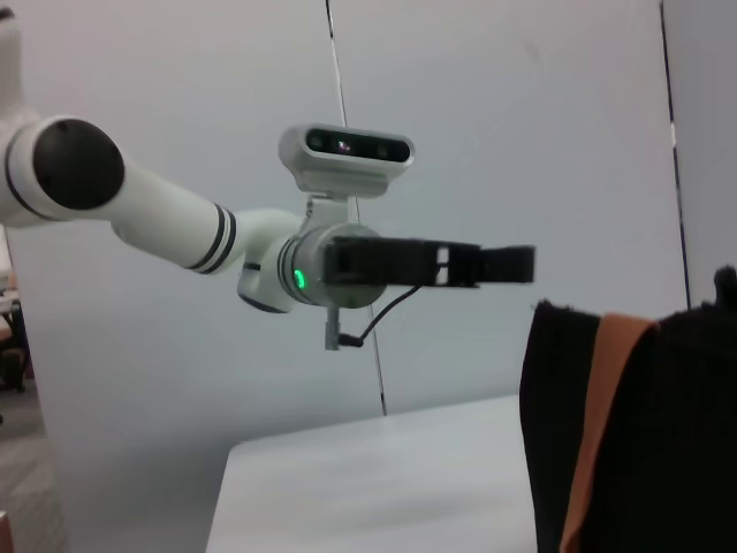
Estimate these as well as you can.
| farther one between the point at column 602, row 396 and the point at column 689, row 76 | The point at column 689, row 76 |
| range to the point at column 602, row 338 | 31.0 centimetres |
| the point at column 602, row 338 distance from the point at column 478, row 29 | 59.2 centimetres |
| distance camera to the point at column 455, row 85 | 81.6 centimetres |
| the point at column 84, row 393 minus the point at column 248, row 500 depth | 16.3 centimetres |
